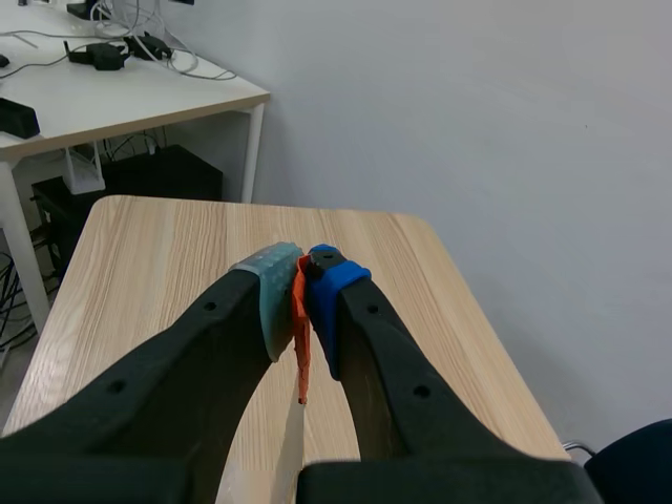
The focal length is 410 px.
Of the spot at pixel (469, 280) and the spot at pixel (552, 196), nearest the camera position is the spot at pixel (552, 196).
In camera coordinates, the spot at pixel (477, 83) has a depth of 85.7cm.
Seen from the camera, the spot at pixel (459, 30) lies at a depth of 83.1cm.
